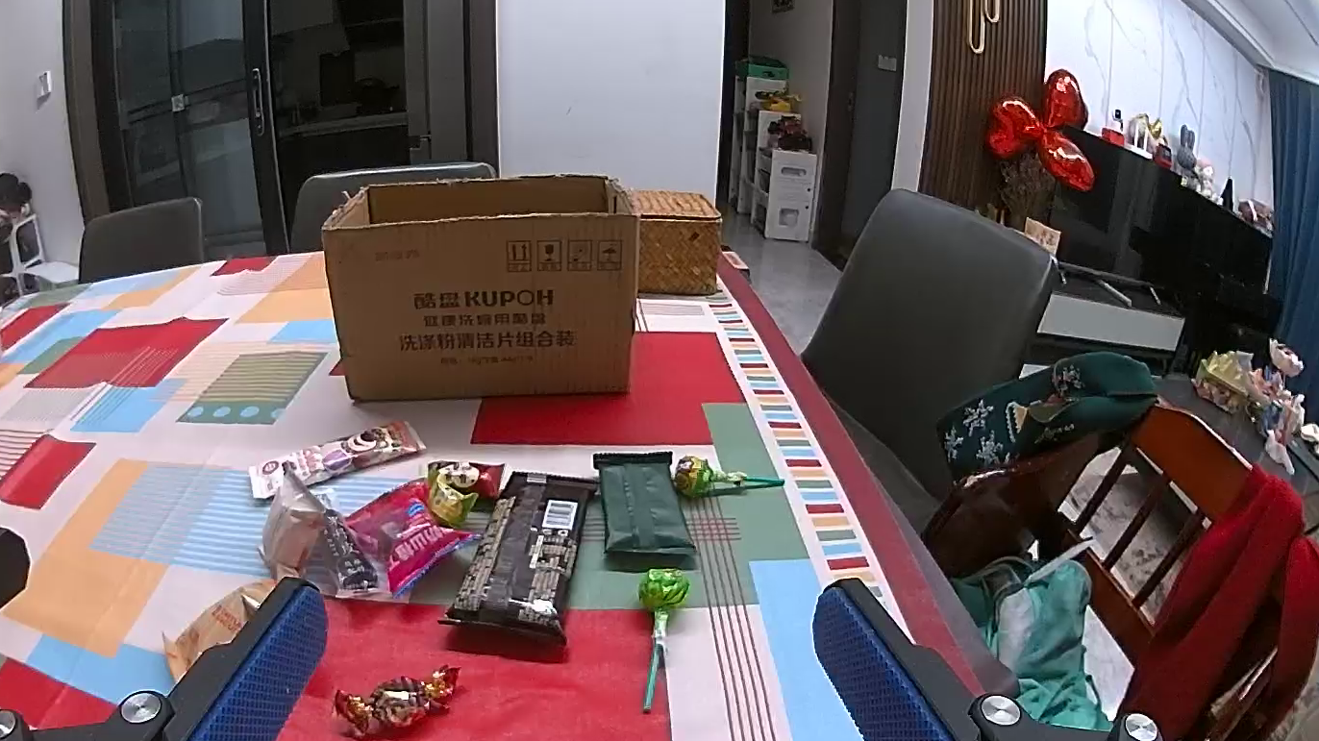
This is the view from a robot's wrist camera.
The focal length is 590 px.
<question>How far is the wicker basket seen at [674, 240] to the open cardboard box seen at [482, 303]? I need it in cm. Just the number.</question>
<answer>30.7</answer>
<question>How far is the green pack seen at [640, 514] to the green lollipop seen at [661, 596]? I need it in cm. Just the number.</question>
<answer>7.1</answer>
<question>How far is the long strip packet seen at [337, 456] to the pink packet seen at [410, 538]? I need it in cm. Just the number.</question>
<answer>11.9</answer>
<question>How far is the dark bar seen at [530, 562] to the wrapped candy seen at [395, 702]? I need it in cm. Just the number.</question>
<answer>10.6</answer>
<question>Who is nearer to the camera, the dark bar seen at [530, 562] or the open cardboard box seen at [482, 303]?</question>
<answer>dark bar</answer>
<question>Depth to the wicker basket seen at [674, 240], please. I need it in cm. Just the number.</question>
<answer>64.6</answer>
